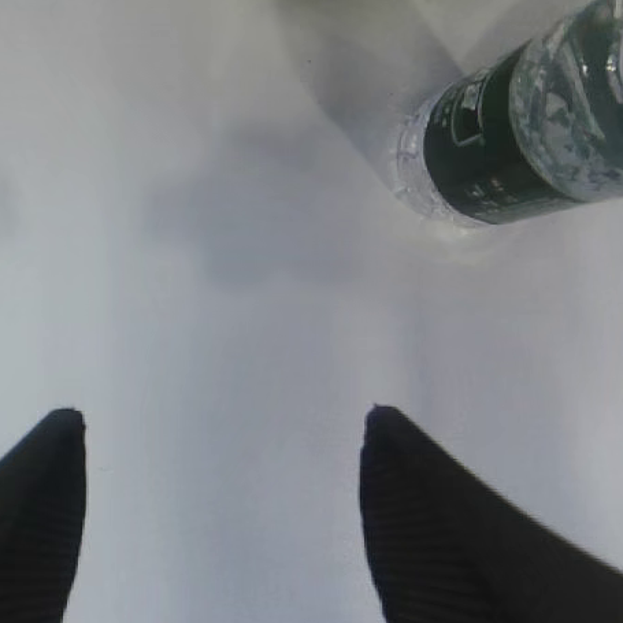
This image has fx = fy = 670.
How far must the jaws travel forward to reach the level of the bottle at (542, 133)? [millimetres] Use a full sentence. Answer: The approach depth from the fingertips to the bottle at (542, 133) is about 92 millimetres.
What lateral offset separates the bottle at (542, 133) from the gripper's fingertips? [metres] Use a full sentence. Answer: The TCP must translate sideways to align with the bottle at (542, 133), by 0.090 metres to the right.
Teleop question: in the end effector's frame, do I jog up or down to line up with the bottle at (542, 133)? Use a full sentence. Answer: In the gripper's frame, the vertical direction toward the bottle at (542, 133) is up.
